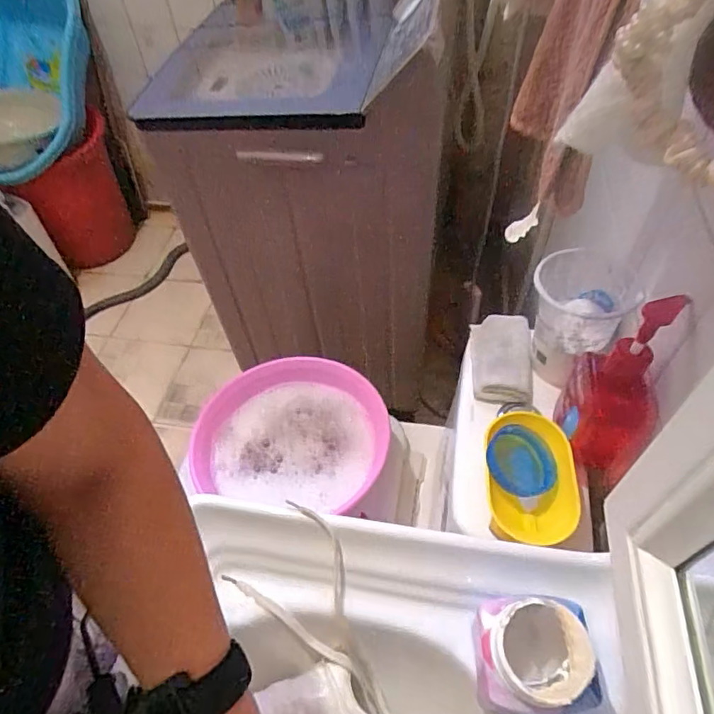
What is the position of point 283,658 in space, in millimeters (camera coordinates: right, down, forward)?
(-75, 307, 527)

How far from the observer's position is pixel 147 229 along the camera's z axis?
222.5cm

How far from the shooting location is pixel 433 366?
146.9 cm

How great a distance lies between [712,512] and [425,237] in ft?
3.290

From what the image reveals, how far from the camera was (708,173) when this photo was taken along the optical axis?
0.172 meters

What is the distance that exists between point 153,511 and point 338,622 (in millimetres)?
279

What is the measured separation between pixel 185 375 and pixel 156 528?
1854 millimetres

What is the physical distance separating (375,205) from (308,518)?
671mm

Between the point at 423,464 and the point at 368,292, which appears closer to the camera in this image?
the point at 423,464

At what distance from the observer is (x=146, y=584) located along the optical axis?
33.1 cm

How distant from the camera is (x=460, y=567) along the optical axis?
51.9cm

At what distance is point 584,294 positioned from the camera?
2.247 ft

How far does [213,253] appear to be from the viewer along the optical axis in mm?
1157

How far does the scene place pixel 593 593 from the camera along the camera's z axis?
48.9cm

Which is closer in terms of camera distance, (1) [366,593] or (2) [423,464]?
(1) [366,593]

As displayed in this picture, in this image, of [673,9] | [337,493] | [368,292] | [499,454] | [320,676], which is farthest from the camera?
[368,292]

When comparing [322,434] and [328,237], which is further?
[328,237]

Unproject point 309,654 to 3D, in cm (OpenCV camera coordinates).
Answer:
(-4.9, 30.6, 53.4)

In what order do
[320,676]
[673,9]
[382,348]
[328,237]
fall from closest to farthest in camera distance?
[673,9]
[320,676]
[328,237]
[382,348]

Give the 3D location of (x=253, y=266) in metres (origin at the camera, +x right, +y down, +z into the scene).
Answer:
(-0.235, -0.205, 1.174)

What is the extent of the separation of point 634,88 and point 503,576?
45.6 centimetres

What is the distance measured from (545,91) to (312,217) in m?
0.703

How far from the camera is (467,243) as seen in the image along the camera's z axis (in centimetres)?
123.6
